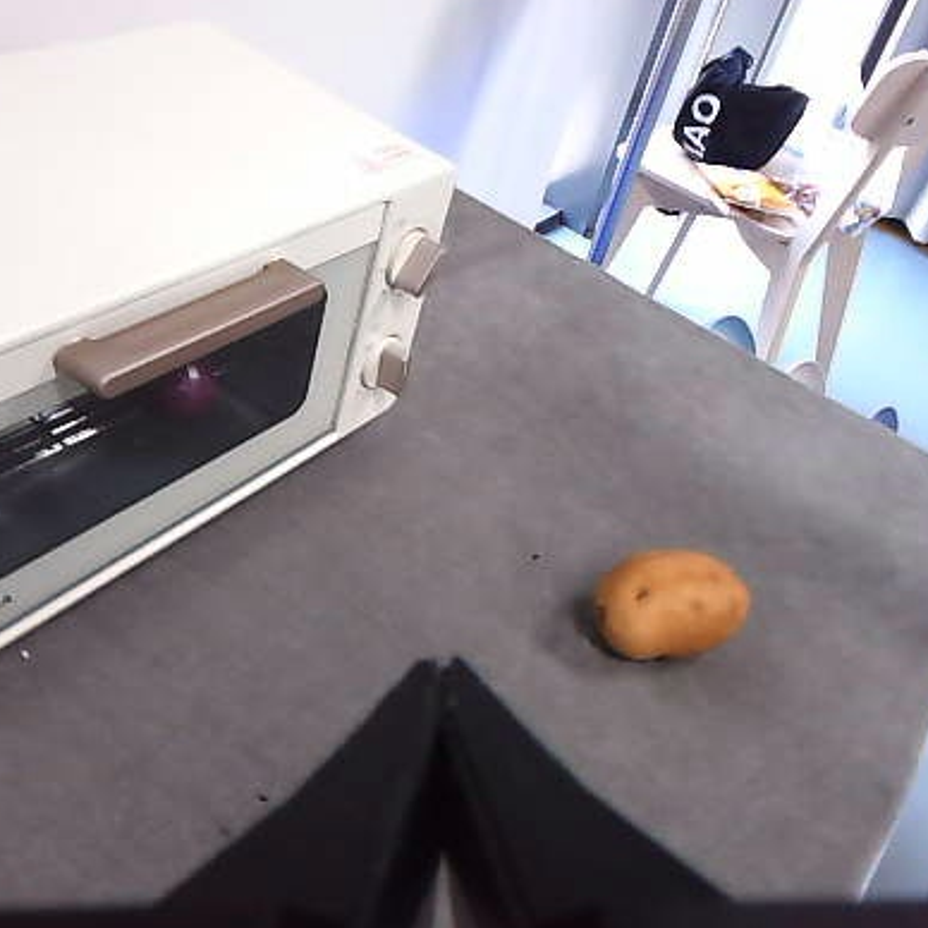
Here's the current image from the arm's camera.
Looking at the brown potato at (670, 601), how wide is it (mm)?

Approximately 61 mm.

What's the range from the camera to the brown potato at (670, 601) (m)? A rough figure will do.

Roughly 0.61 m.

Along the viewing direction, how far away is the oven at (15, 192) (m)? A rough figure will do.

The oven at (15, 192) sits about 0.48 m away.

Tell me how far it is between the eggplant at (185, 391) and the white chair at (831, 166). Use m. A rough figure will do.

Roughly 1.68 m in a straight line.

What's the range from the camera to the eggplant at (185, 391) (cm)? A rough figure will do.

Depth: 53 cm.

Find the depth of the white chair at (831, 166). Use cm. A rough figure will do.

The depth is 192 cm.

